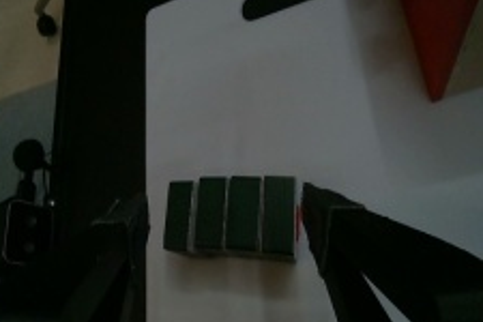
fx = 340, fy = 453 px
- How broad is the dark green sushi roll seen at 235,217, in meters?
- 0.019 m wide.
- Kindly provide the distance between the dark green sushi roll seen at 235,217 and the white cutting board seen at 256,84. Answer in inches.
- Somewhere around 3.5 in.
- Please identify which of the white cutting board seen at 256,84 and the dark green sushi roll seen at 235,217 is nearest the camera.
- The dark green sushi roll is the nearer one.
